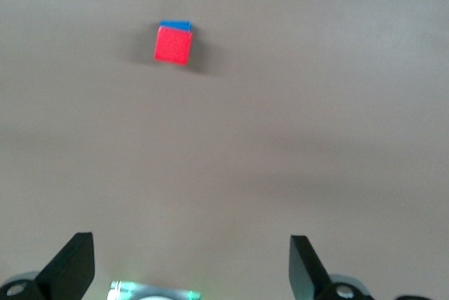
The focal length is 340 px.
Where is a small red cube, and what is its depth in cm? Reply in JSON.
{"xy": [173, 44], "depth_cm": 51.0}
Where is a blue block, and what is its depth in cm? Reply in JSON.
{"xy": [185, 25], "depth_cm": 54.0}
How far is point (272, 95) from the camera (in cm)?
62.2
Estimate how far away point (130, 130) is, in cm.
62.9
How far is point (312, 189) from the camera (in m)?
0.675
